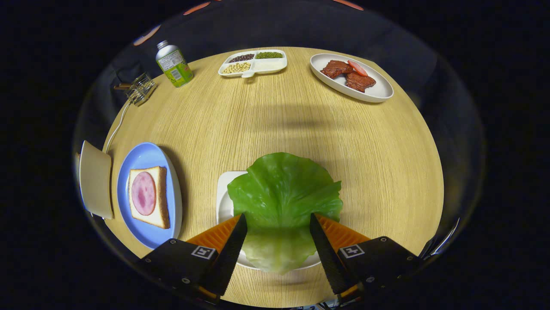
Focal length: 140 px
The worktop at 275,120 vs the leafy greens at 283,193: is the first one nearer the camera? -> no
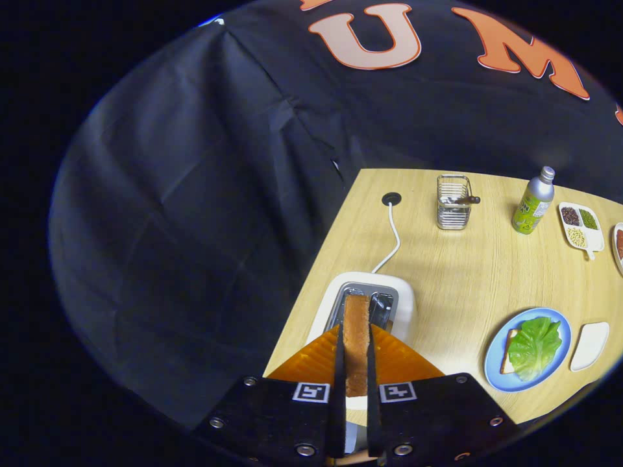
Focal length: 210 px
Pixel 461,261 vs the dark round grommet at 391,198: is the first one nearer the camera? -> yes
